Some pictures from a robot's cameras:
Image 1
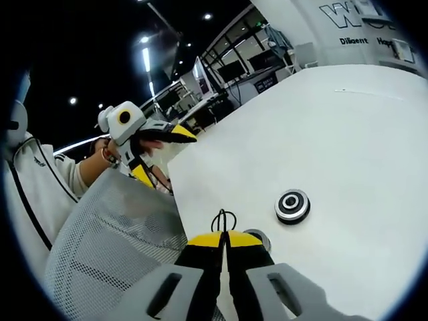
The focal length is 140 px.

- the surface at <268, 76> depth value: 1839 millimeters
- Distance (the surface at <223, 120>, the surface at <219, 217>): 541 millimeters
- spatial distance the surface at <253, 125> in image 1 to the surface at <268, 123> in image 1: 56 millimeters
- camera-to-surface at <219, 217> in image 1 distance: 214 millimeters
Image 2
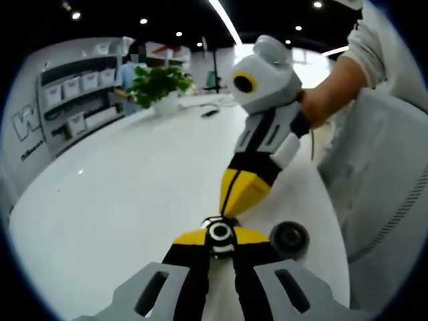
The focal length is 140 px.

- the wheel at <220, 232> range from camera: 122 millimeters
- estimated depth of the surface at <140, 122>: 683 millimeters
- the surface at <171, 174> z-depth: 239 millimeters
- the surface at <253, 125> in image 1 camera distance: 417 millimeters
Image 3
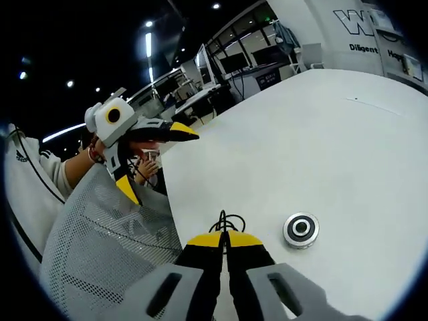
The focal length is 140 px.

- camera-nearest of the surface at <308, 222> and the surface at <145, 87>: The surface at <308, 222>
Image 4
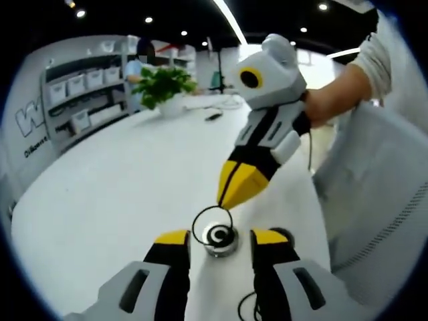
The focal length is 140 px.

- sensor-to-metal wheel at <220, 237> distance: 141 millimeters
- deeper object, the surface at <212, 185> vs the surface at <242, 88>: The surface at <212, 185>
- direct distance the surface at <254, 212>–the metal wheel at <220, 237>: 70 millimeters
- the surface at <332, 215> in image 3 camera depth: 123 millimeters
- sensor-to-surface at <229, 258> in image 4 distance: 135 millimeters
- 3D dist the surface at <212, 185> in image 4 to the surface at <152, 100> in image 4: 624 millimeters
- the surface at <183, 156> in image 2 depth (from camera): 293 millimeters
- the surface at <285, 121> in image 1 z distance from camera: 331 millimeters
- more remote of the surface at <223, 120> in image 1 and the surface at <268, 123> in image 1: The surface at <223, 120> in image 1
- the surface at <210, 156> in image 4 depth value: 329 millimeters
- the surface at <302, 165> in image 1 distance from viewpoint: 198 millimeters
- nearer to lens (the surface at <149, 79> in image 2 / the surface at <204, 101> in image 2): The surface at <149, 79> in image 2
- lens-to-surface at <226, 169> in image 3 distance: 291 millimeters
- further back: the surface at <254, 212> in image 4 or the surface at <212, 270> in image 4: The surface at <254, 212> in image 4
